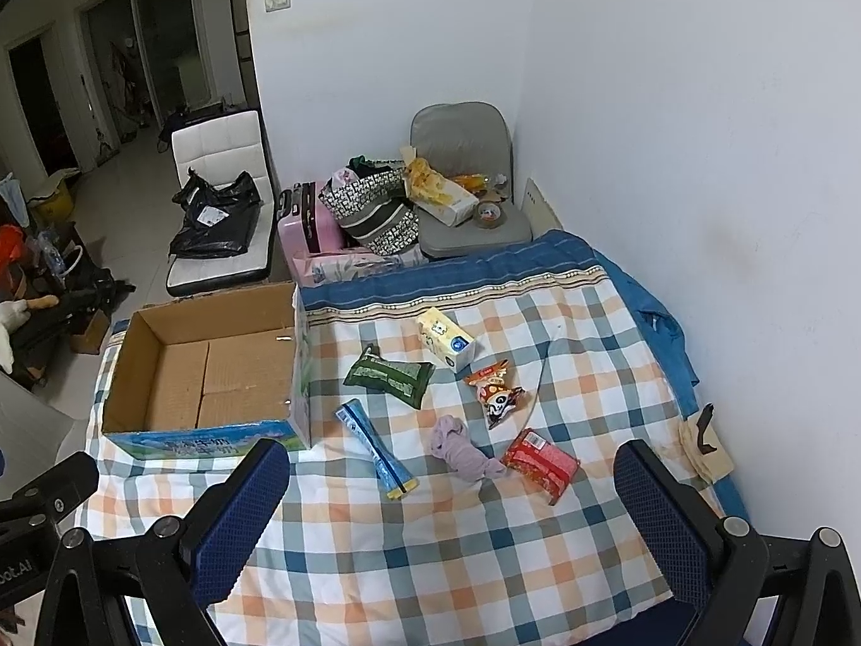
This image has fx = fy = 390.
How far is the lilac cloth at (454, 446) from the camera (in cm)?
55.6
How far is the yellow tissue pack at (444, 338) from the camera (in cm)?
62.4
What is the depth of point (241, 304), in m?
0.600
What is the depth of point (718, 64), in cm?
40.8
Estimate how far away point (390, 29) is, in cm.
102.6
